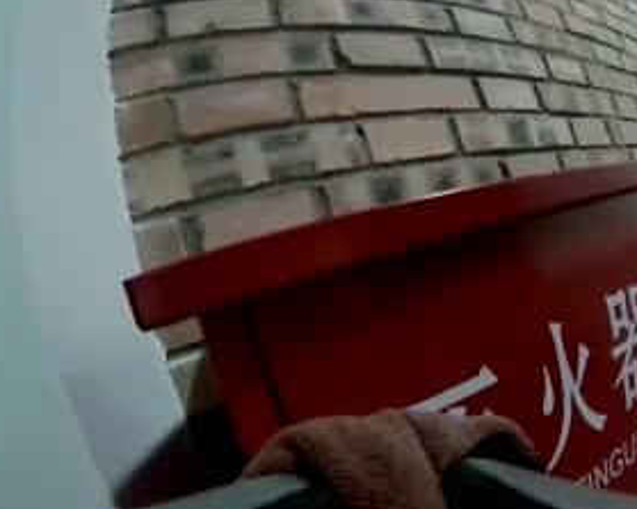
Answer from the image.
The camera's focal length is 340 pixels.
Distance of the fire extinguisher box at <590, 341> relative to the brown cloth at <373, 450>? about 0.128 m
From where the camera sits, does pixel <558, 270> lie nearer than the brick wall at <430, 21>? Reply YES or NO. YES
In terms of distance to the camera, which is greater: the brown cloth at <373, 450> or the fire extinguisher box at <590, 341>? the fire extinguisher box
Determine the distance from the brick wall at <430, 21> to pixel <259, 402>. about 0.504 m
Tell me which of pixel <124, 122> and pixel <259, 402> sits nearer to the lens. pixel <259, 402>
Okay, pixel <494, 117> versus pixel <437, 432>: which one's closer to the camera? pixel <437, 432>
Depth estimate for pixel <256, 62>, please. about 0.352 m
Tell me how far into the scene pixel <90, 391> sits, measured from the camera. about 0.147 m
